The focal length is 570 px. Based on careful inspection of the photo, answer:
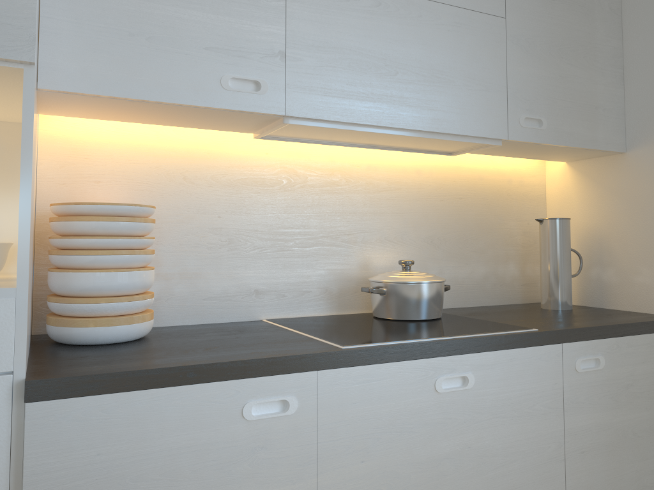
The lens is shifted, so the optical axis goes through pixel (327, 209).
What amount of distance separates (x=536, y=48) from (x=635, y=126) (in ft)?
1.70

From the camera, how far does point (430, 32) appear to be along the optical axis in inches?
69.5

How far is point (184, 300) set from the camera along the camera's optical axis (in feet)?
5.79

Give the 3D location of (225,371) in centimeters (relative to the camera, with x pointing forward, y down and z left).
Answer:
(121, 35, 22)

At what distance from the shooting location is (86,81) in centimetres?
131

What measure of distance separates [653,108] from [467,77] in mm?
777

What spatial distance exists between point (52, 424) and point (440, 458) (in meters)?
0.93

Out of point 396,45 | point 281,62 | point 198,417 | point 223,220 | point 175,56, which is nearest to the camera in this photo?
point 198,417

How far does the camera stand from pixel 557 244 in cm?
218

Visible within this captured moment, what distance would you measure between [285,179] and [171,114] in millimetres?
530

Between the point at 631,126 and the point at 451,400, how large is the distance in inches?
52.6

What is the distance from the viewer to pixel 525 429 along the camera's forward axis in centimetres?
159

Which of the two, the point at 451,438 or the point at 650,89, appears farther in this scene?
the point at 650,89

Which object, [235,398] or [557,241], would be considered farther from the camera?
[557,241]

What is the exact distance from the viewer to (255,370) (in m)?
1.24

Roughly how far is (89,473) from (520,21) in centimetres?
182

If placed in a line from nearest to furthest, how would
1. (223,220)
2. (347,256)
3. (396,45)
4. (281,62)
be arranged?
(281,62) → (396,45) → (223,220) → (347,256)

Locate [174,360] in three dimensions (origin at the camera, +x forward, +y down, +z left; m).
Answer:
(1.23, 0.33, 0.33)

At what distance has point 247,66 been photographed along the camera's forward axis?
4.88 ft

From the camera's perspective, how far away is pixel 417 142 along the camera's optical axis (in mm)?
1891

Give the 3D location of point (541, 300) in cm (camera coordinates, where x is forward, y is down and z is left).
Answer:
(222, 36, -84)

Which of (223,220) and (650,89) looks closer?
(223,220)

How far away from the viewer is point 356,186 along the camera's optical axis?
206cm
